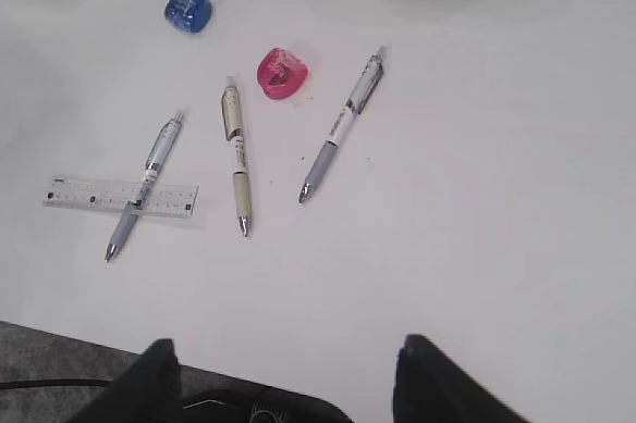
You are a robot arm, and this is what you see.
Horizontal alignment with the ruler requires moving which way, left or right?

left

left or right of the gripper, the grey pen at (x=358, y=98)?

right

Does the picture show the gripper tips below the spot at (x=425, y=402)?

no

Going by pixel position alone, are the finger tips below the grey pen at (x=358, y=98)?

yes

